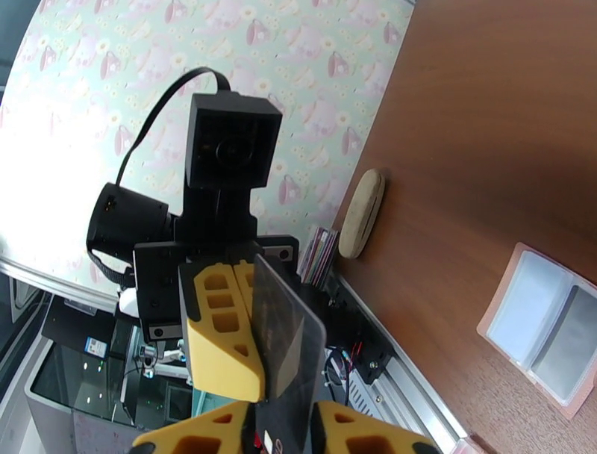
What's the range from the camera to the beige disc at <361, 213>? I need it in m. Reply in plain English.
The distance between the lens and the beige disc at <361, 213> is 0.518 m.
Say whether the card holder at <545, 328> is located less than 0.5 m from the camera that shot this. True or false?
true
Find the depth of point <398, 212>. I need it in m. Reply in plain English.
Point <398, 212> is at a depth of 0.477 m.
